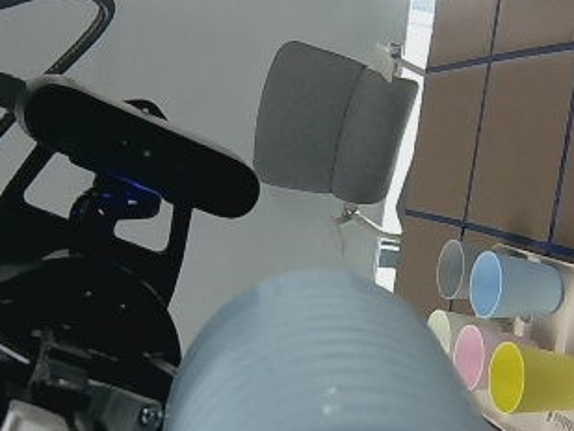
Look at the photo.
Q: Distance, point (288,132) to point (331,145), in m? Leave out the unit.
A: 0.13
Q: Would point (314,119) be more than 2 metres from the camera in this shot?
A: yes
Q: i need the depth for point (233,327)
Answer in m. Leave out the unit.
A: 0.17
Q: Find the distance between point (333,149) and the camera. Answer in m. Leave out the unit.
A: 2.42
